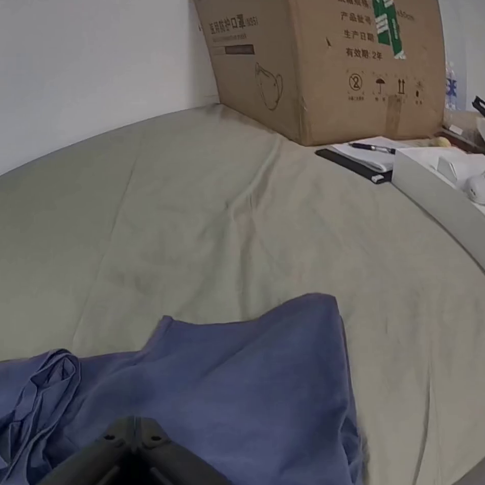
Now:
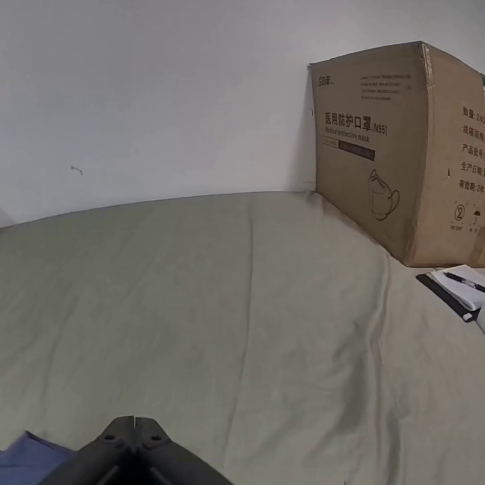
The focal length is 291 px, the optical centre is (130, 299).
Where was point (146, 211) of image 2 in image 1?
[50, 160]
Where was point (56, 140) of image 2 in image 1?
out of view
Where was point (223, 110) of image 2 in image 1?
[106, 48]
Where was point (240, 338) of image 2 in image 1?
[104, 242]
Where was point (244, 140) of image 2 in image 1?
[134, 70]
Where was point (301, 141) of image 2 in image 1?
[193, 58]
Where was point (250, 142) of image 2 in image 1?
[140, 70]
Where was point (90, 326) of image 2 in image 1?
out of view
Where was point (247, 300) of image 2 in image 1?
[118, 209]
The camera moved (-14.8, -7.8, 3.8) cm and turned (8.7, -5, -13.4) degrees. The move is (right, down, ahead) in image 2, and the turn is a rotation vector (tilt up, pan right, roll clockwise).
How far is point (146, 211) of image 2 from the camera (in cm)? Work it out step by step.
Match in image 1: (50, 160)
Lens distortion: too large to triangulate
Depth ≈ 95.5 cm
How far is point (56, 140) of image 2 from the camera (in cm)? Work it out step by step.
Match in image 1: out of view, so can't triangulate
Depth ≈ 99.0 cm
